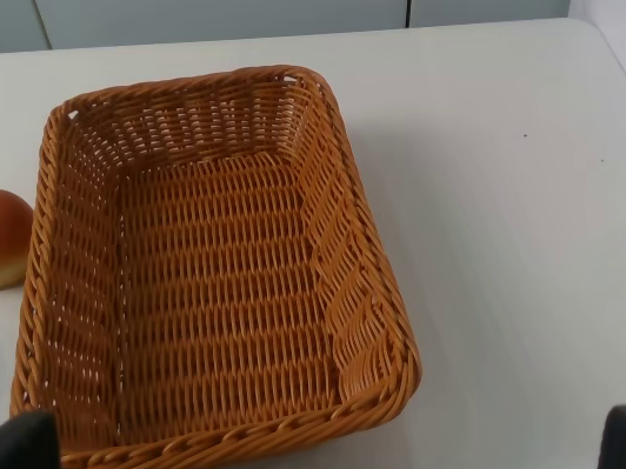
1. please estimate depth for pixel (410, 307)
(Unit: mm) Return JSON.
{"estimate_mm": 448}
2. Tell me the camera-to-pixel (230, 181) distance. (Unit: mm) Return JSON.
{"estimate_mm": 515}
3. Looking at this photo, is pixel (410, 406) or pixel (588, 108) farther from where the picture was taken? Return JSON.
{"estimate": "pixel (588, 108)"}
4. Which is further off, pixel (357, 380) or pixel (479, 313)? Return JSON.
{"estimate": "pixel (479, 313)"}
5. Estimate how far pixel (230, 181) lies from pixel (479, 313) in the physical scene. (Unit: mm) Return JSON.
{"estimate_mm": 199}
